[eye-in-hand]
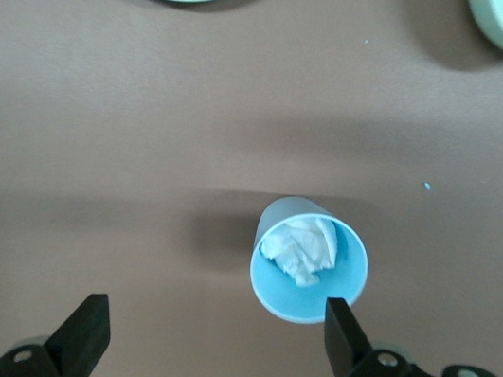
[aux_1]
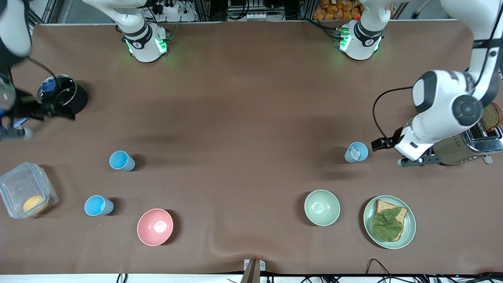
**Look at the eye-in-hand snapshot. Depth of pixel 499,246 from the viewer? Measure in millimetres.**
Its depth is about 339 millimeters.

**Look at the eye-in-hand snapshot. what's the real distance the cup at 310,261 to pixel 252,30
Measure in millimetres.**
About 185 millimeters.

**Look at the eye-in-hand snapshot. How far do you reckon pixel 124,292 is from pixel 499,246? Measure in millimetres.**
Best guess: 343 millimeters.

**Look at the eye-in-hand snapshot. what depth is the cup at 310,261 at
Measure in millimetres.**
Close to 287 millimeters.

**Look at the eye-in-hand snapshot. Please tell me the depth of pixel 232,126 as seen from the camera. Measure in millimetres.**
Roughly 300 millimeters from the viewpoint.

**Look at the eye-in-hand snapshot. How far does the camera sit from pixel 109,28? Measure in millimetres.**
It's 276 millimeters away.

